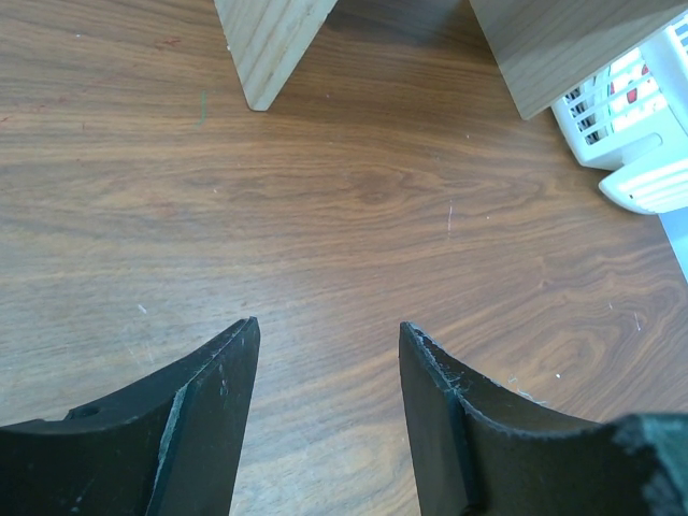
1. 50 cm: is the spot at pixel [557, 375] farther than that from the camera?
no
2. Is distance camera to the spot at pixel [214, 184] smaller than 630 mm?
yes
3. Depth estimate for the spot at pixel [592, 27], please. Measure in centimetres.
46 cm
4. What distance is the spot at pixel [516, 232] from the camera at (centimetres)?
46 cm
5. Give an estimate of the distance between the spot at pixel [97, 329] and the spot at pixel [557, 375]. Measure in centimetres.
41 cm
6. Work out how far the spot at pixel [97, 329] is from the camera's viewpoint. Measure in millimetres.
222 mm
